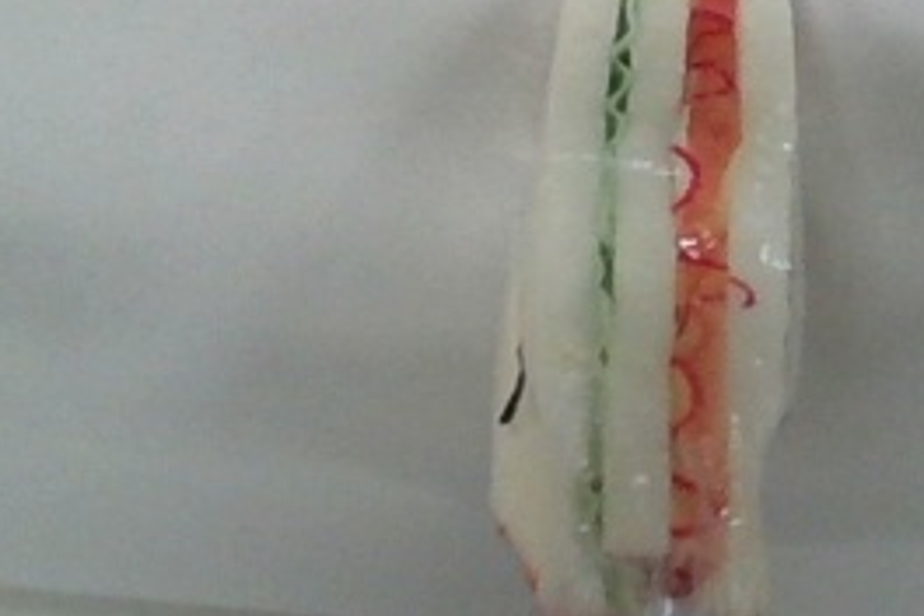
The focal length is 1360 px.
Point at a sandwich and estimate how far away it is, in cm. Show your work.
Location: (652, 316)
Opposite edges: (513, 264), (795, 300)
Span in pixels = √((795 − 513)² + (300 − 264)²) = 284 px
Real span ≈ 5.2 cm
Distance from the camera = focal length × real span ÷ span in pixels = 1360 × 5.2 ÷ 284 = 24.9 cm
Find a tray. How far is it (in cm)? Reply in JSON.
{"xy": [155, 64], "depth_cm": 31.1}
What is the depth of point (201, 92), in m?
0.314
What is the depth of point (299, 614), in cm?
36.0
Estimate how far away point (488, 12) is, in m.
0.309
